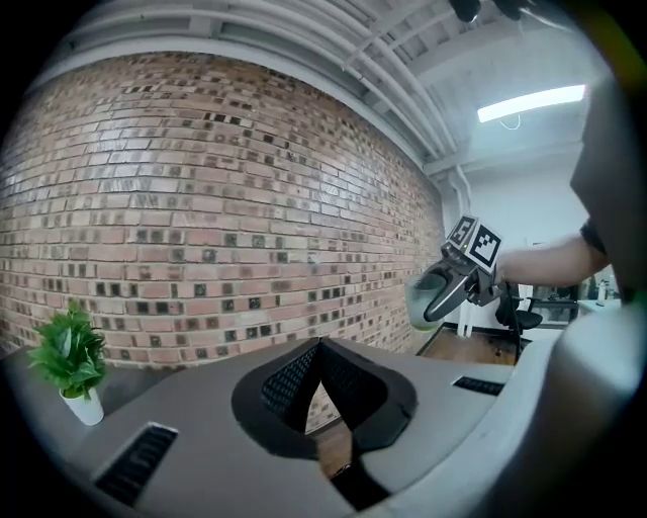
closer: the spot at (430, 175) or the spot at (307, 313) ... The spot at (307, 313).
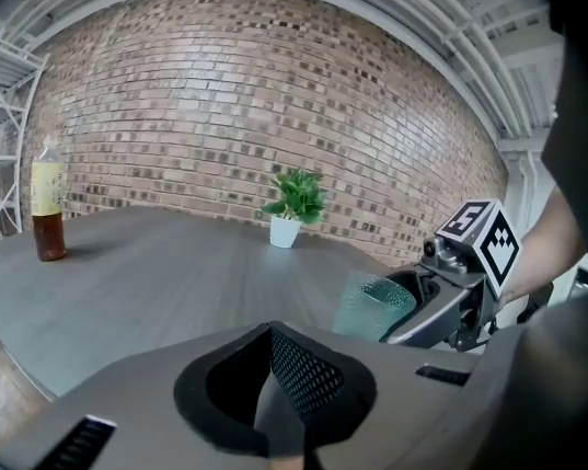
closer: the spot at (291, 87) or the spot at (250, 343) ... The spot at (250, 343).
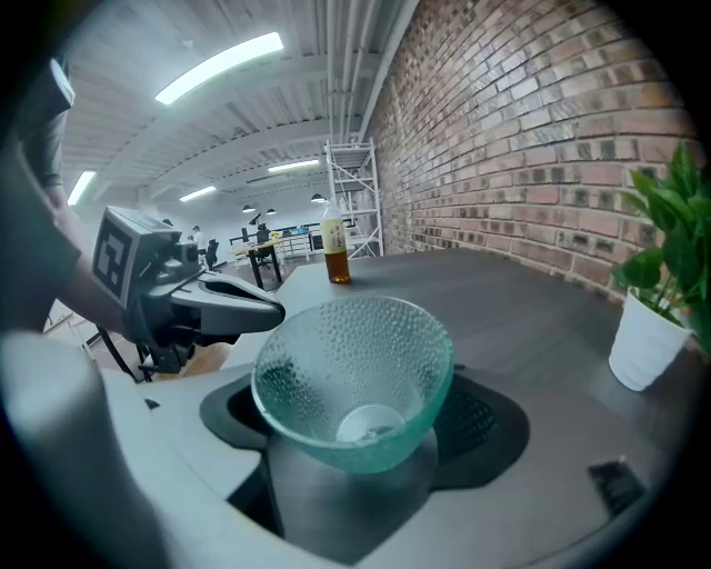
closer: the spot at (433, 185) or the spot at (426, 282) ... The spot at (426, 282).
